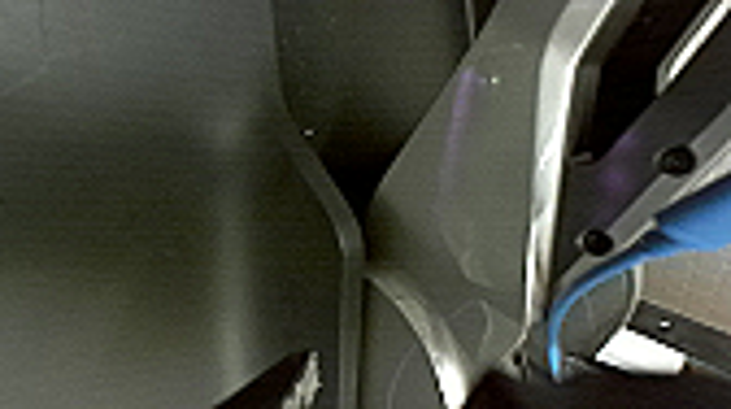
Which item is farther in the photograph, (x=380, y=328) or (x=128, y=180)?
(x=380, y=328)

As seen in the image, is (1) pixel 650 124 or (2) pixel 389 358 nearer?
(1) pixel 650 124

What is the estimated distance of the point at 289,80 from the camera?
0.19m

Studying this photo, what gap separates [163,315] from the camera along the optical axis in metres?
0.15

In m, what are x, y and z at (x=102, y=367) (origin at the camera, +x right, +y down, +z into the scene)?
(-0.091, 0.053, 0.136)

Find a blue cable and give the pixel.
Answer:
(689, 224)

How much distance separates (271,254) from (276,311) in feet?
0.08

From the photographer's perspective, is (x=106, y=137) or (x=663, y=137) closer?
(x=663, y=137)

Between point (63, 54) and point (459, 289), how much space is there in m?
0.14

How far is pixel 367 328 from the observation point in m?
0.16

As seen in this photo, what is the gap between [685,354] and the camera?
27.78 inches

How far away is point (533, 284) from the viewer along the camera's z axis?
122 millimetres

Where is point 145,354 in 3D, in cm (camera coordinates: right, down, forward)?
(-8.0, 5.2, 14.5)

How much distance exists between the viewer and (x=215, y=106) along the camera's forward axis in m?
0.15

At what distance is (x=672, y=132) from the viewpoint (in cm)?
10.2

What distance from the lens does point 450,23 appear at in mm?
271

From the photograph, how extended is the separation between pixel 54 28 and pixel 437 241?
0.445 ft

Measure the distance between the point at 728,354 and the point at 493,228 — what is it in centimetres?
84.2
